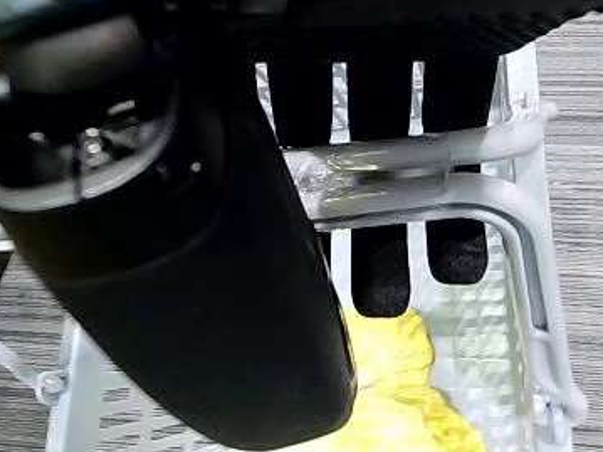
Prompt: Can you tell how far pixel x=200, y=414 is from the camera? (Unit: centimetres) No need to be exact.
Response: About 8 cm.

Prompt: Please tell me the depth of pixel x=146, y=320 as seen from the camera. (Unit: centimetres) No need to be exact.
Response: The depth is 6 cm.

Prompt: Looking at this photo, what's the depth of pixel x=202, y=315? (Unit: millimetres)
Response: Roughly 67 mm from the viewpoint.

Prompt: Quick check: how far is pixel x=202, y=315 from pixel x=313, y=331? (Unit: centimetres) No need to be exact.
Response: Somewhere around 2 cm.

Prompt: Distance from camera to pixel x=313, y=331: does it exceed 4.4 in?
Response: no

